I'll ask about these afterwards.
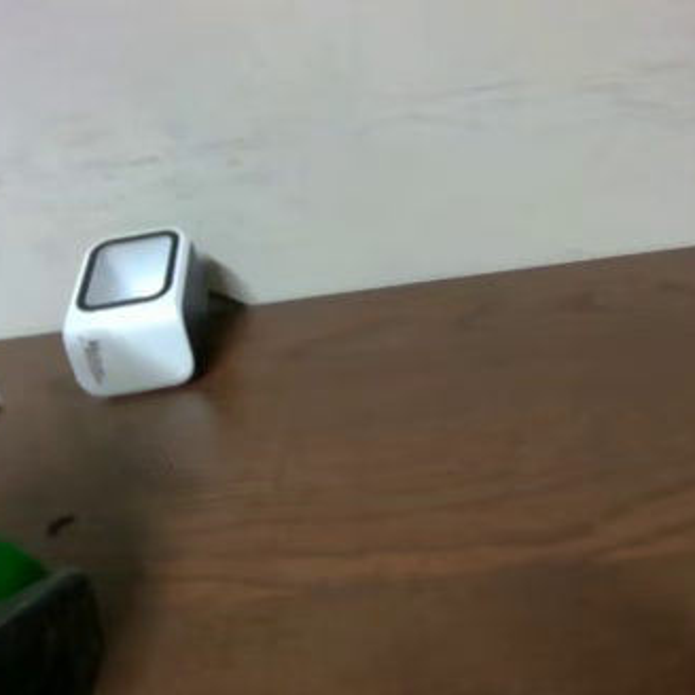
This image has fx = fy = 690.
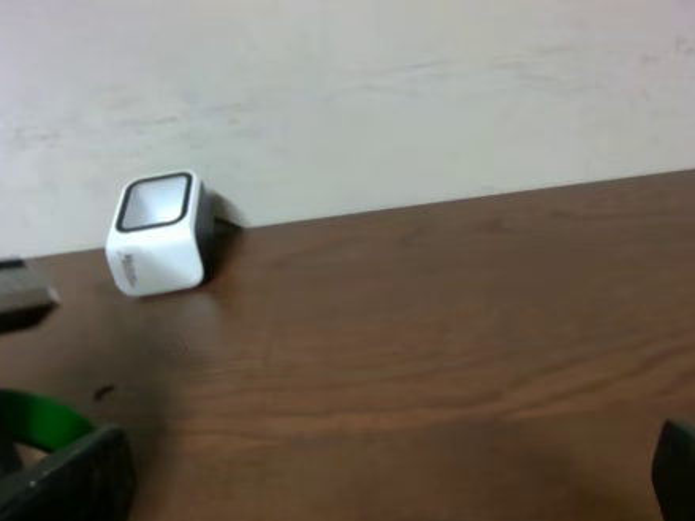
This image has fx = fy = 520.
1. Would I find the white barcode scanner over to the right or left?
left
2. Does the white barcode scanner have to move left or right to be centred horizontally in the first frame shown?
right
